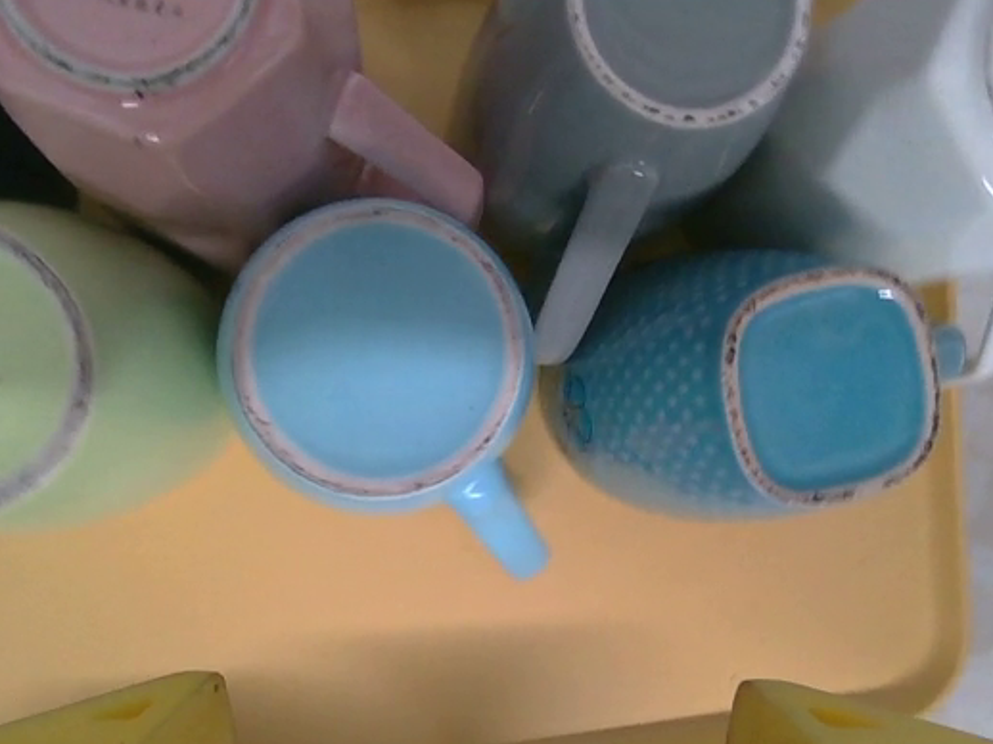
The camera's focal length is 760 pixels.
The yellow tray at pixel 399,675 is fixed in place. Closer to the camera or farther from it: which way does the pale green mug at pixel 46,384 have to go to reach it? Answer: farther
Is the pale green mug at pixel 46,384 positioned on the right or on the left of the pink mug at pixel 204,100, as seen in the image? Answer: left
With an aperture of 3 cm, is the gripper wide enough for the light blue mug at pixel 378,334? True or false? Answer: false
Does moving the light blue mug at pixel 378,334 to where the yellow tray at pixel 399,675 is mean moving it farther from the camera or closer to the camera? Answer: farther
To reach the pale green mug at pixel 46,384, which way would the yellow tray at pixel 399,675 need to slide across the image, right or left? Answer: left
To be at the yellow tray at pixel 399,675, must the pink mug at pixel 204,100 go farther from the camera or closer to it? Answer: farther
